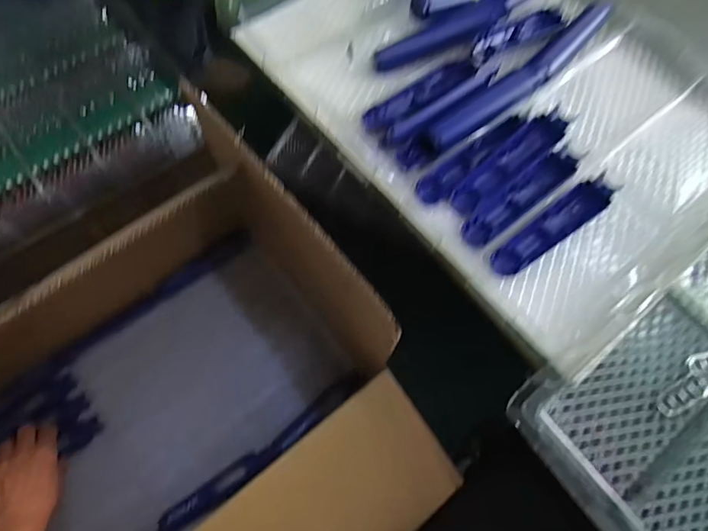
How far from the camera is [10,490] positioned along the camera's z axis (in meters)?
0.523

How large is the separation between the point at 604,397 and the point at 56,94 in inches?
39.04

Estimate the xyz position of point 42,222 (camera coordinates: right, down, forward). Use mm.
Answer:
(-533, -73, 752)

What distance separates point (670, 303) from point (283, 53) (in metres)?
0.496

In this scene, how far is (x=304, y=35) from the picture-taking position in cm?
55.2

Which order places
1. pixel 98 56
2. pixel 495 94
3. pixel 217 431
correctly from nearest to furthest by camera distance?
pixel 495 94
pixel 217 431
pixel 98 56

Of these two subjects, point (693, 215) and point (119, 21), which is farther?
point (119, 21)

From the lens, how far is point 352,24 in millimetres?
580

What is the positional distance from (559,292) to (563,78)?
0.929 feet

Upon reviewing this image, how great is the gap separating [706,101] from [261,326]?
693 millimetres

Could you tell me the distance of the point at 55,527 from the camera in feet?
1.963

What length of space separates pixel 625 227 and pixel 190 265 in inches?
25.72

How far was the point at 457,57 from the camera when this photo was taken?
54.3cm

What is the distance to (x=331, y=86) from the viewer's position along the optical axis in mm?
523

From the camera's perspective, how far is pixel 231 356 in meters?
0.745

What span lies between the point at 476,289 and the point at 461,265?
28mm

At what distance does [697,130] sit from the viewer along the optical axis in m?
0.552

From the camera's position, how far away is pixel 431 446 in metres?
0.532

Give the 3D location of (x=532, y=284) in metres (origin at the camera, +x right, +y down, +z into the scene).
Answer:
(0.180, 0.020, 0.460)

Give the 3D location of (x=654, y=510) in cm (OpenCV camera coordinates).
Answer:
(25.0, 20.4, 38.1)

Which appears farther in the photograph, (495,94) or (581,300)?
(495,94)

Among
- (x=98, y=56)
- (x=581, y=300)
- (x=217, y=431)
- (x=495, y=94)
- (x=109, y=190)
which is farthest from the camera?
(x=98, y=56)

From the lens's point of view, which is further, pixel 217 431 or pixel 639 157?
pixel 217 431
